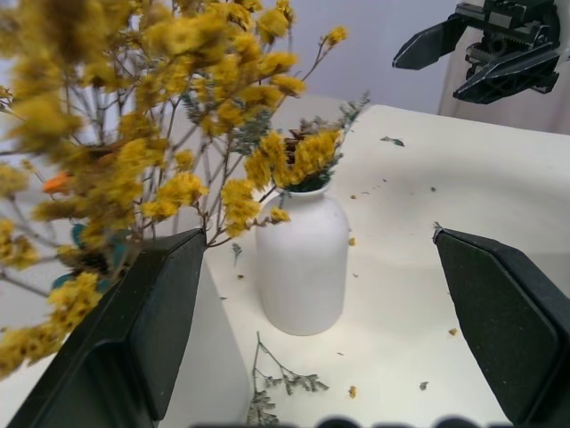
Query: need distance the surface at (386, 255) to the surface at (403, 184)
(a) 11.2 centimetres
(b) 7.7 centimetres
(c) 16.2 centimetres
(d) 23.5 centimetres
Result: c
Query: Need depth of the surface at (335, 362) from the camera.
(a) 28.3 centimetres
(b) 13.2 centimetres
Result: a
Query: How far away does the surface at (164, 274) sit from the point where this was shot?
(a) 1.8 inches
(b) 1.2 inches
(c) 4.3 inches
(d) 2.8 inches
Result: d
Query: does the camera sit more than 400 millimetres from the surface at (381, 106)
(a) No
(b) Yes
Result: b
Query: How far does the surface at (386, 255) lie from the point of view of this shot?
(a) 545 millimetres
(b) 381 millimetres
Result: b
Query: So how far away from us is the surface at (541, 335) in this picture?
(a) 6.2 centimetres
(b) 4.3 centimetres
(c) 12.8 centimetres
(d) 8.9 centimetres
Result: a
